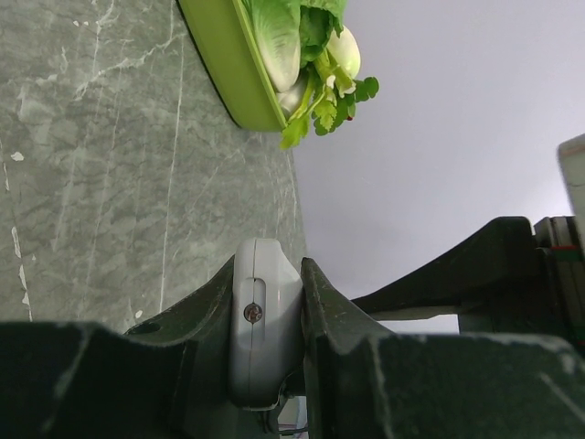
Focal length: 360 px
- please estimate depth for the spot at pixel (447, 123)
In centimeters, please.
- ~70.5cm
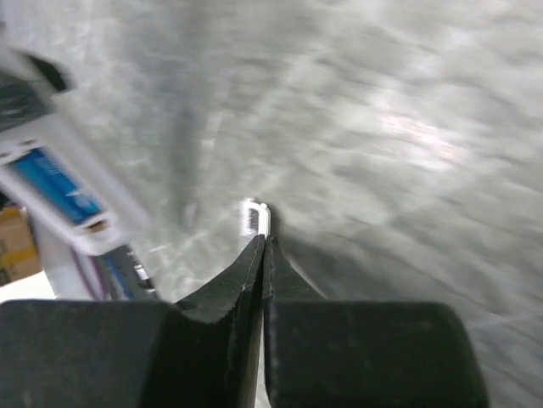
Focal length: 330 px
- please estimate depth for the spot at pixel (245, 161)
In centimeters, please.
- ~16.1cm
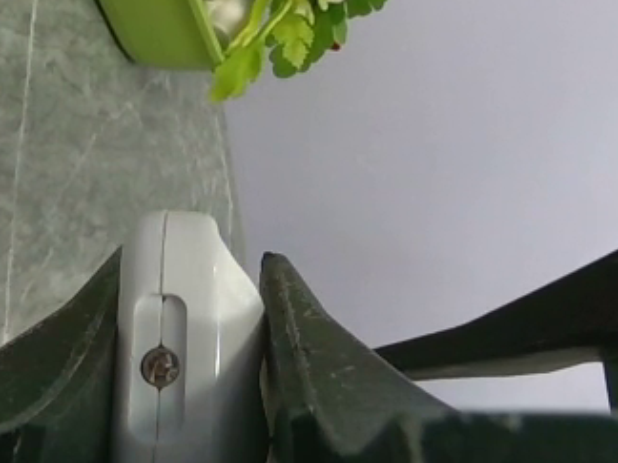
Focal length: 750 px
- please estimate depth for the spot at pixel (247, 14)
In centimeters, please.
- ~53.4cm
